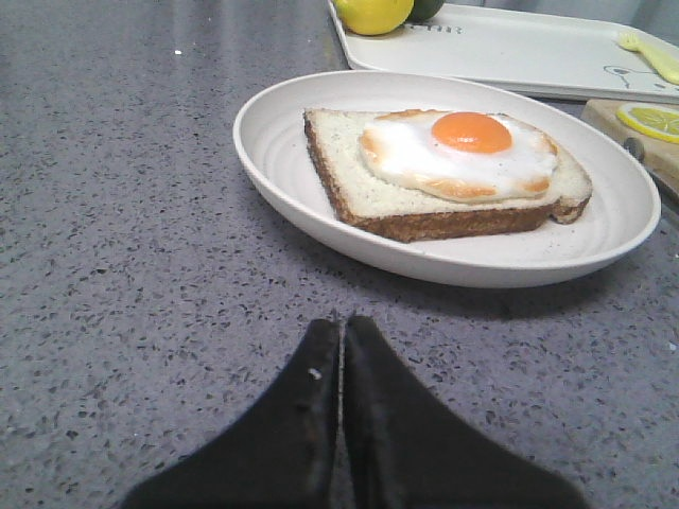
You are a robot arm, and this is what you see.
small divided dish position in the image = not visible
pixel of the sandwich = [446, 171]
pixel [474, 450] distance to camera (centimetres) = 6.6
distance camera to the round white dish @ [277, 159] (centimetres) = 27.0
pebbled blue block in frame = no
